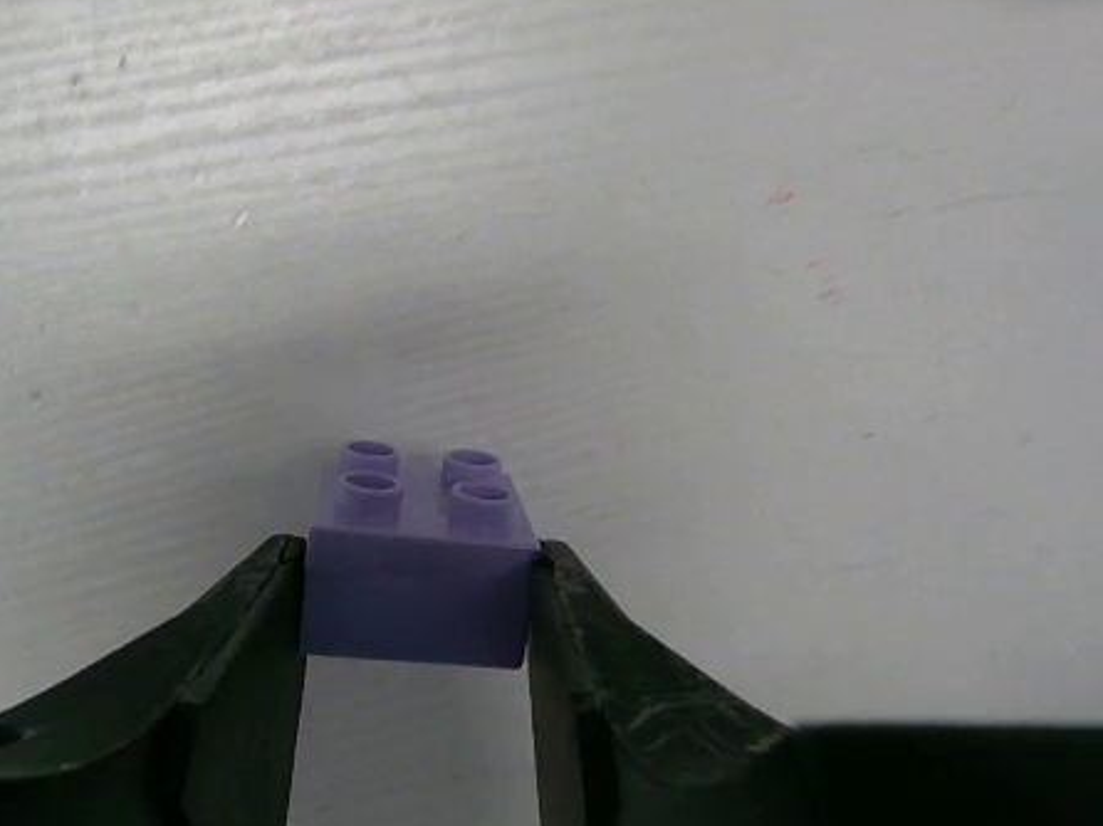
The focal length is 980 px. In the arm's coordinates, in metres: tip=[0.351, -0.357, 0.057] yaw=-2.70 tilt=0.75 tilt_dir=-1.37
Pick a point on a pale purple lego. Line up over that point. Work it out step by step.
Pale purple lego: at (419, 567)
Going straight down, the gripper lands at: (418, 561)
Offset right in the picture: about -0.002 m
Offset up in the picture: about 0.002 m
Picture right, in the arm's axes = (cos(yaw), sin(yaw)) = (cos(-2.70), sin(-2.70)) = (-0.904, -0.427)
Picture up, in the arm's axes = (-sin(yaw), cos(yaw)) = (0.427, -0.904)
Move = offset right * picture right + offset up * picture up = -0.002 * (-0.904, -0.427) + 0.002 * (0.427, -0.904) = (0.003, -0.001) m
Target = tip + move = (0.351, -0.357) + (0.003, -0.001) = (0.354, -0.358) m
Distance to move = sqrt(0.003^2 + (-0.001)^2) = 0.003 m
Lined up before moving (within 0.02 m)? 0.003 < 0.02, so yes
